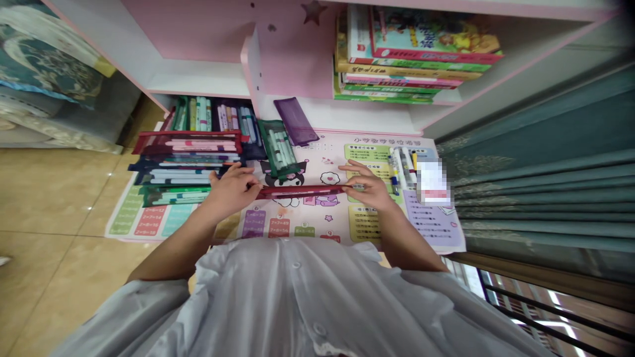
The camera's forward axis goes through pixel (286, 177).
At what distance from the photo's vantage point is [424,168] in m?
0.406

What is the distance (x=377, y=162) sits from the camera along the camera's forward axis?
1.407 feet

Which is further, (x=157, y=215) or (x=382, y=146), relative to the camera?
(x=382, y=146)

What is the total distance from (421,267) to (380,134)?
0.441m

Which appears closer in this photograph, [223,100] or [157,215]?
[157,215]

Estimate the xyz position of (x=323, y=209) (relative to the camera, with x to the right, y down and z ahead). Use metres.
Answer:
(0.089, 0.102, 0.375)

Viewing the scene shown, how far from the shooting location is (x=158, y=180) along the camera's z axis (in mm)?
333

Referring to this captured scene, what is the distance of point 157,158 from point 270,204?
0.325 meters

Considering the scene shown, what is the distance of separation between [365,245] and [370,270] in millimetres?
60

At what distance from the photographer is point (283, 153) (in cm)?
40.1

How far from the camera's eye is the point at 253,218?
361 mm

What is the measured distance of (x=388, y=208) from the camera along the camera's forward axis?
30.3 cm

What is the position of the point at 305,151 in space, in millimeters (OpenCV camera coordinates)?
(53, -102, 430)

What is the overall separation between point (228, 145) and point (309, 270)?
0.333 m

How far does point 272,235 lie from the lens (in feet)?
1.145

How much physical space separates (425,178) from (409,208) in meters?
0.119

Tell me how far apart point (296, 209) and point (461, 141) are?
39.54 inches

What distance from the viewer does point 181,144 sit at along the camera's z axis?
331mm

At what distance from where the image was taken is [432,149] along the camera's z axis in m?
0.456

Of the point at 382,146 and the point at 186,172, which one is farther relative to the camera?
the point at 382,146

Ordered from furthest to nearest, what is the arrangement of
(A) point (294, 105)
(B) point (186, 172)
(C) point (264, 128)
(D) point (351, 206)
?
(A) point (294, 105), (C) point (264, 128), (D) point (351, 206), (B) point (186, 172)

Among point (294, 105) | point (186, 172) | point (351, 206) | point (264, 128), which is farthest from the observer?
point (294, 105)

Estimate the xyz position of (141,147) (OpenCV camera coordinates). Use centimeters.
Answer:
(-31.8, -9.1, 33.6)
